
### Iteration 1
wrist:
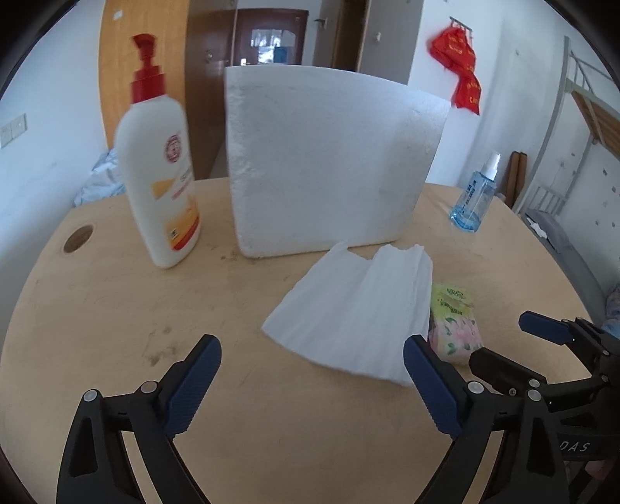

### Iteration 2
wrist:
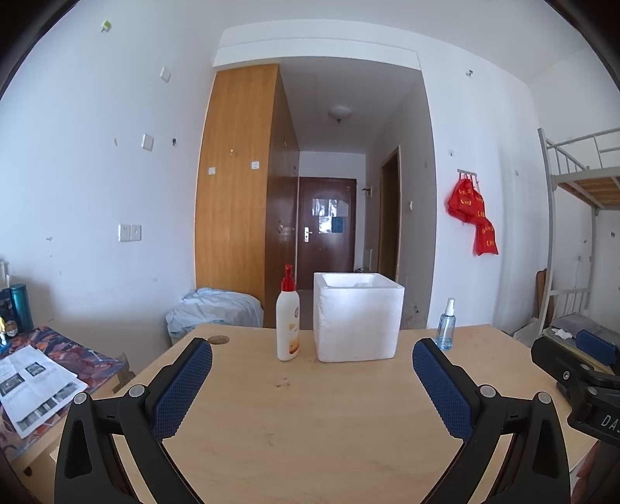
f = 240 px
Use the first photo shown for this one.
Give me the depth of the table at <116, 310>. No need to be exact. That's 15 centimetres.
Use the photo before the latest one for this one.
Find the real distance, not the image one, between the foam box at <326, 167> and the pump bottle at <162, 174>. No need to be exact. approx 12 centimetres
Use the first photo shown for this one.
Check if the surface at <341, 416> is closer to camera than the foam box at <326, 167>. yes
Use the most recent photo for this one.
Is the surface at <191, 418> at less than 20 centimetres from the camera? no
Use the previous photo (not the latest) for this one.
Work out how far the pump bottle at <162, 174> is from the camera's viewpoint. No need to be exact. Its depth is about 14 centimetres.
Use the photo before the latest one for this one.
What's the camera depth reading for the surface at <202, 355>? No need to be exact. 9 centimetres from the camera.
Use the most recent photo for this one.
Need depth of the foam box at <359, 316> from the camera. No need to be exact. 45 centimetres or so.
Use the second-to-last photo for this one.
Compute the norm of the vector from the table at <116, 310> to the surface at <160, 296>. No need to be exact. About 5 centimetres apart.
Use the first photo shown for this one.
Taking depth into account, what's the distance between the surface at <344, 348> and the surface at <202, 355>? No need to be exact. approx 9 centimetres
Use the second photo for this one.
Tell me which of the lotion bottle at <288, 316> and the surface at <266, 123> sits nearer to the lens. The lotion bottle at <288, 316>, I think.
